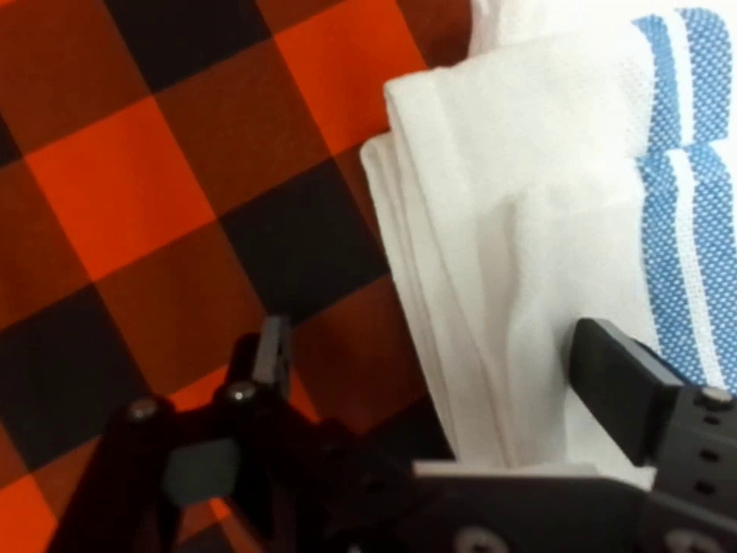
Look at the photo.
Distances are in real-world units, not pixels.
Question: distance from pixel 156,69 to pixel 709,157?
Answer: 0.156 meters

Question: how far away is pixel 709,157 from the camera in this shot
Answer: 0.159 meters

Question: Between pixel 664,198 and pixel 233,291, how far is it?
Answer: 0.123 meters

Question: Check whether the distance from the camera to pixel 664,198 is below 0.1 meters.
Answer: no

Question: What's the camera depth reading for pixel 689,361?
Answer: 0.162 meters

